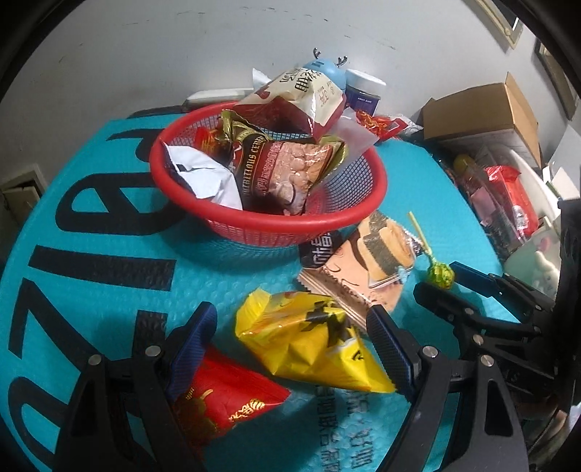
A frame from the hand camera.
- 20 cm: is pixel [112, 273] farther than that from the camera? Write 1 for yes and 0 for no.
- 0
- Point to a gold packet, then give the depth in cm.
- [280, 171], 13.5 cm
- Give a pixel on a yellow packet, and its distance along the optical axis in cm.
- [312, 341], 8.1 cm
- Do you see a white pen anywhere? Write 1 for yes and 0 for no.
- 0
